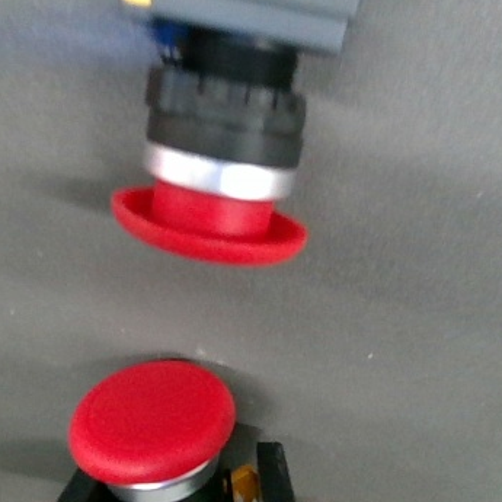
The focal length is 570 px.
[request] Find the depth of the red-capped button. Answer in inches. Roughly is fine.
[reply] 5 in
